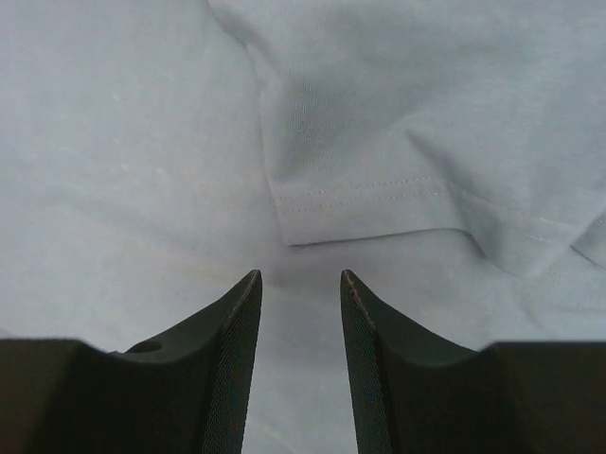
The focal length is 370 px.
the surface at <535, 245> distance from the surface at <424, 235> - 46 millimeters
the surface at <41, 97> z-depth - 175 millimeters
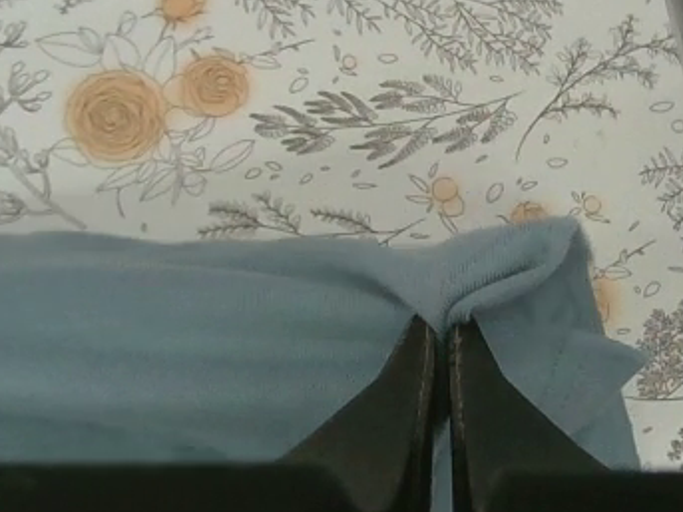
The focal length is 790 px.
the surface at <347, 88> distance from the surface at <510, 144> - 73 millimeters
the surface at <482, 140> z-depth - 327 millimeters
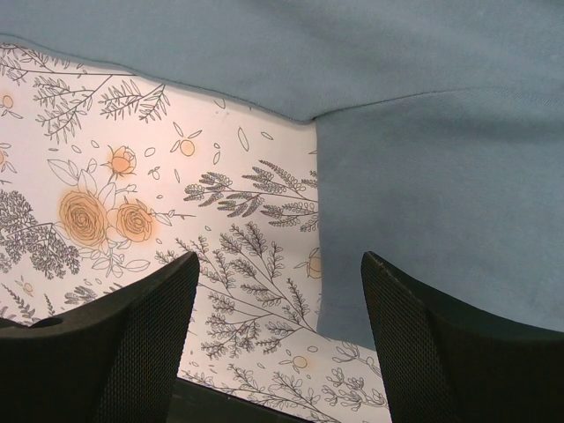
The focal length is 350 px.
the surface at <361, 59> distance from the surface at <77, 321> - 152 millimeters
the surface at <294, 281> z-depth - 203 millimeters
